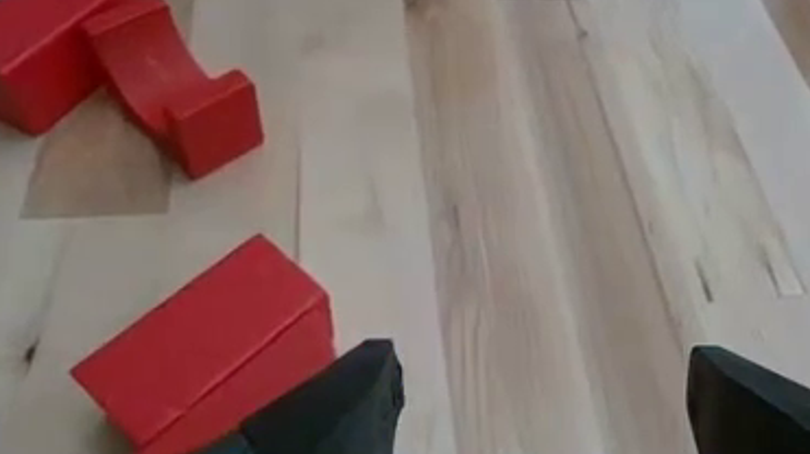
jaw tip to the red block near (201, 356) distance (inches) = 4
